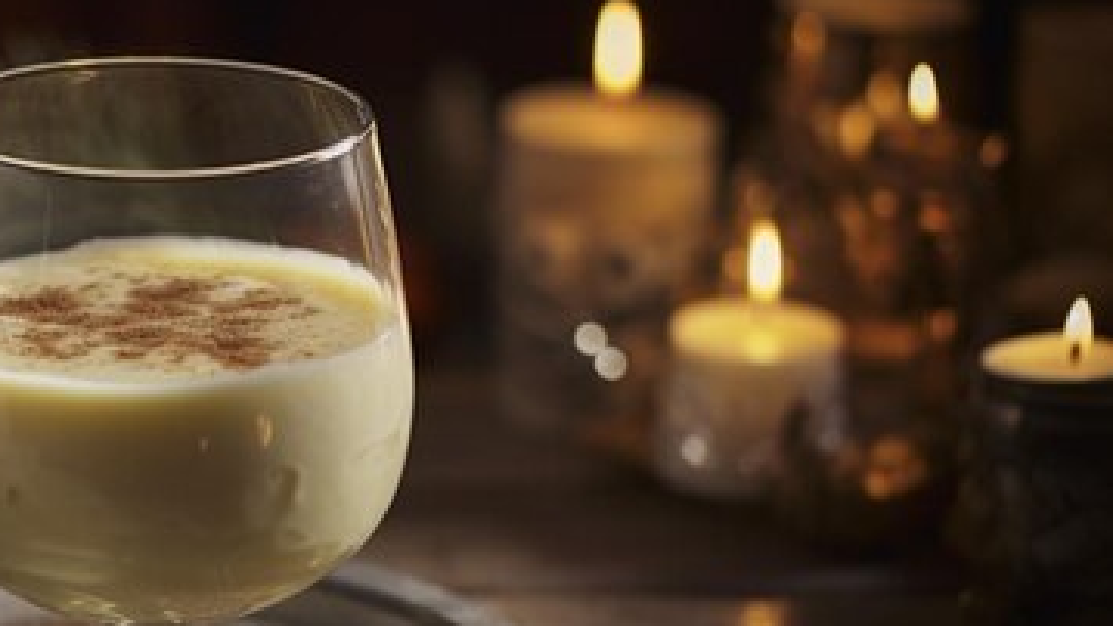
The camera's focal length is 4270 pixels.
Q: Estimate the distance between the camera and the lit candle at (x=596, y=227). Use cm. Leave out the unit.
A: 127.1
Q: For this image, determine the depth of the clear drinking glass at (x=147, y=379). Use cm. Leave out the unit.
A: 94.3
Q: Could you estimate how far pixel (x=128, y=308) is from the camera? Use cm. Leave out the unit.
A: 97.6
Q: How far does the clear drinking glass at (x=147, y=379) sit from the lit candle at (x=596, y=227)? Use cm. Leave out the unit.
A: 35.8
